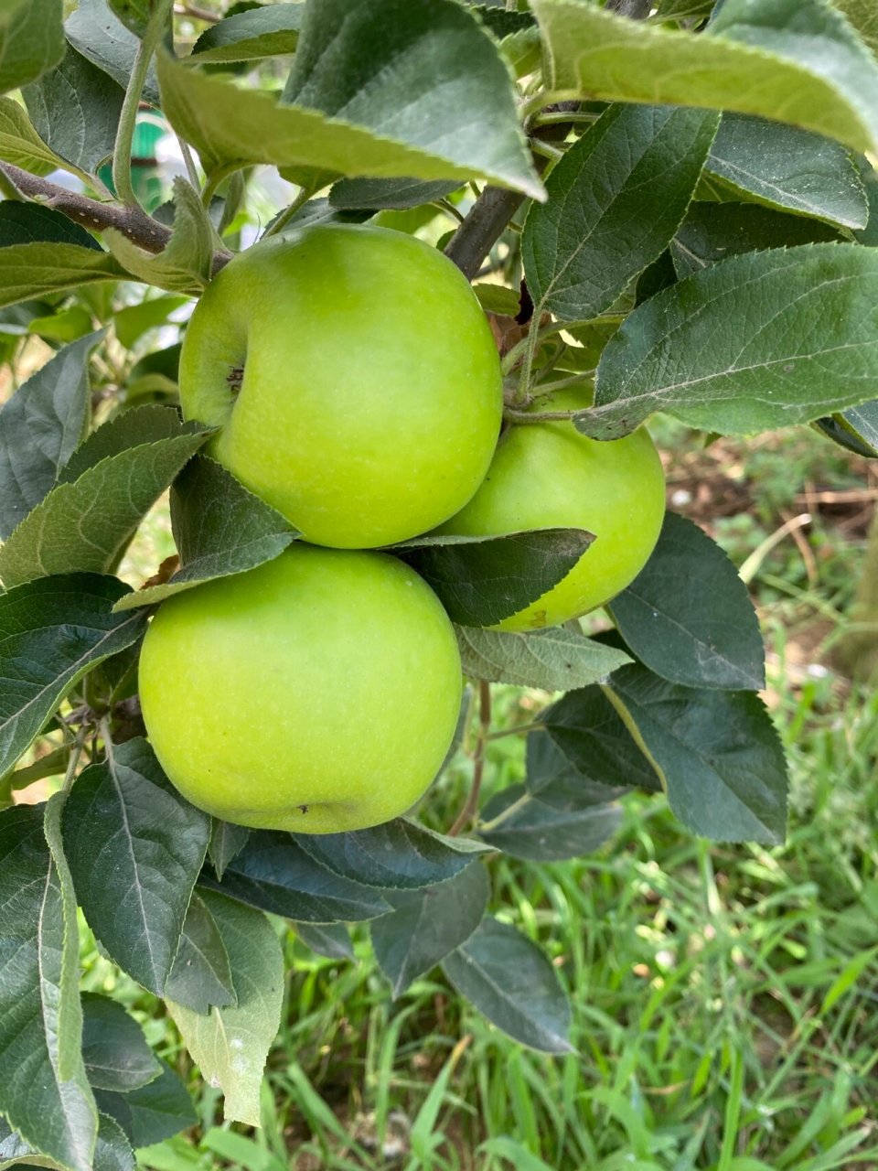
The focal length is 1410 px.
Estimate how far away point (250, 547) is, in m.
0.32
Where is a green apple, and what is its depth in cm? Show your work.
Position in the image: (347, 381)
Opposite edges: (232, 260), (461, 506)
Span in pixels = √((461 - 232)² + (506 - 260)²) = 336 px
Actual span ≈ 7.8 cm
Depth = focal length · actual span / span in pixels = 1410 · 7.8 / 336 = 32.7 cm
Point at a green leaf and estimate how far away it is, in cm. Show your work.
Position in the image: (376, 102)
Opposite edges: (165, 112), (513, 99)
Span in pixels = √((513 - 165)² + (112 - 99)²) = 348 px
Actual span ≈ 6.6 cm
Depth = focal length · actual span / span in pixels = 1410 · 6.6 / 348 = 26.7 cm
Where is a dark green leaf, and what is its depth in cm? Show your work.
Position in the image: (134, 858)
Opposite edges: (123, 744), (155, 994)
Span in pixels = √((155 - 123)² + (994 - 744)²) = 252 px
Actual span ≈ 6.7 cm
Depth = focal length · actual span / span in pixels = 1410 · 6.7 / 252 = 37.5 cm
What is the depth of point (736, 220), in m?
0.37
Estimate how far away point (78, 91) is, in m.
0.42
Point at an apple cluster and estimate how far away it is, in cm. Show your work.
Position in the image: (356, 483)
Opposite edges: (285, 829), (431, 249)
Span in pixels = √((431 - 285)² + (829 - 249)²) = 598 px
Actual span ≈ 14.3 cm
Depth = focal length · actual span / span in pixels = 1410 · 14.3 / 598 = 33.7 cm
